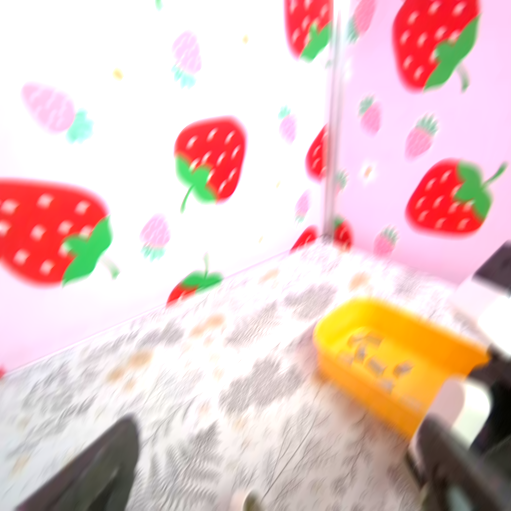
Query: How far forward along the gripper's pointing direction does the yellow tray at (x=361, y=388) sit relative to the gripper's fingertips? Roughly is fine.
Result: approx. 21 centimeters
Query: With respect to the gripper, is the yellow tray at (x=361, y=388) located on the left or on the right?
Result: right
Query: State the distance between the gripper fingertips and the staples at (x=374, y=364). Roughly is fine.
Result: approx. 41 centimeters
